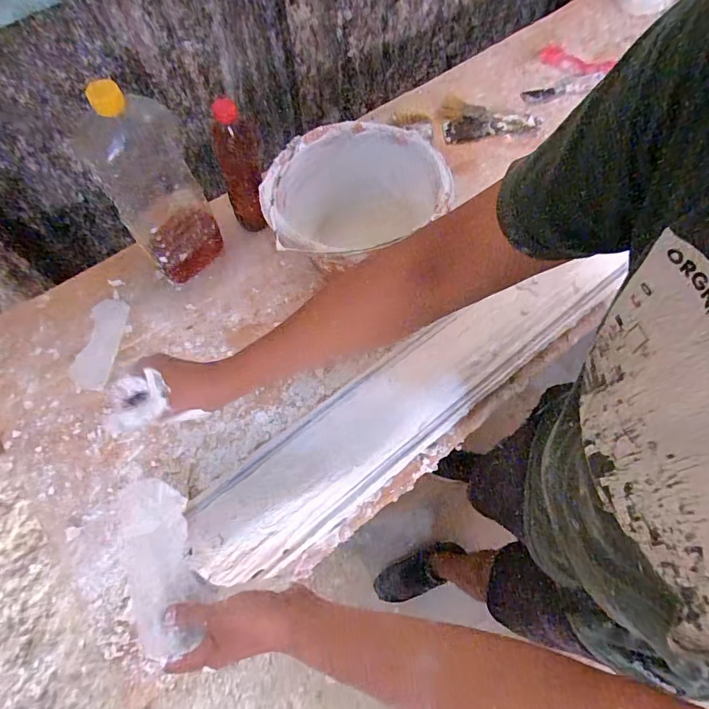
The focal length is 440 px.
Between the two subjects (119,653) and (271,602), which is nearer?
(271,602)

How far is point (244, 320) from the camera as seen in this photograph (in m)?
0.725

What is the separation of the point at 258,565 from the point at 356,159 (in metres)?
0.577

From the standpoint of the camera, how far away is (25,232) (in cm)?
113.5

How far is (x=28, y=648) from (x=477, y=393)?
1409 mm

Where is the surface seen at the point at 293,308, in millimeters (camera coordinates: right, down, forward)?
(-102, -76, 735)

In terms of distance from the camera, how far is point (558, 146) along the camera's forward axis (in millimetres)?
277

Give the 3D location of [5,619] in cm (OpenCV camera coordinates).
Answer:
(-96.2, 73.0, 121.1)

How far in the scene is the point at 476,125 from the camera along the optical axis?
87.9 cm

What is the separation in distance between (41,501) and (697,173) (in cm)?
76.7

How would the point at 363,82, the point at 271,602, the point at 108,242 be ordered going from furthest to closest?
the point at 363,82 → the point at 108,242 → the point at 271,602

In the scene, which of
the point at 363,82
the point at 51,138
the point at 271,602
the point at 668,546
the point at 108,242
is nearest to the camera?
the point at 668,546

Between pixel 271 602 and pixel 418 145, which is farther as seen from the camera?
pixel 418 145

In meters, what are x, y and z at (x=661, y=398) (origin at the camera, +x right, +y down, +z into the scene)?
(0.171, 0.024, 0.245)

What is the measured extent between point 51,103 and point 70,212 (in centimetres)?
28.6

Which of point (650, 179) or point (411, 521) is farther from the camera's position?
point (411, 521)

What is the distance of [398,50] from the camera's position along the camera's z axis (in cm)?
144.8

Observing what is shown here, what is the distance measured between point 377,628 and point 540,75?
41.89 inches

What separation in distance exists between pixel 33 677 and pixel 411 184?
154.1 cm

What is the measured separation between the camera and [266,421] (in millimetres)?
643

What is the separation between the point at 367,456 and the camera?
22.69 inches

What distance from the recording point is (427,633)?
364 millimetres

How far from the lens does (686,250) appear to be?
0.226m
